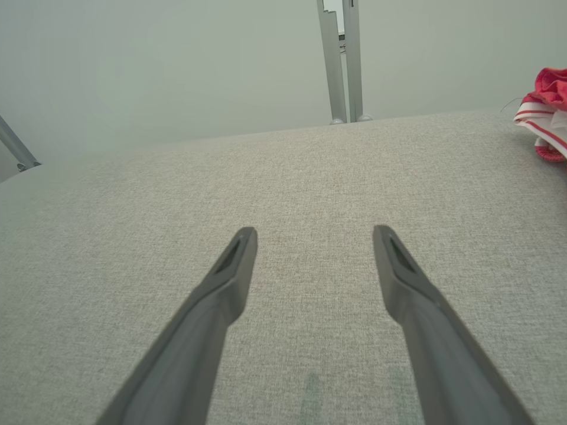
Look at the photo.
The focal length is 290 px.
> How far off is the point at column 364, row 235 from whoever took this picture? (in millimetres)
226 millimetres
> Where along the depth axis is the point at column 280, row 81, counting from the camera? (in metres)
0.690 metres
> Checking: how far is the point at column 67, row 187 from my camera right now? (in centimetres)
42.2 centimetres
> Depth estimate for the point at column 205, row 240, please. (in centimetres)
26.3 centimetres
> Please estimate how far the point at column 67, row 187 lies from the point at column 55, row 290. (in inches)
8.5 inches
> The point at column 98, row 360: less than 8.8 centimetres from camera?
no
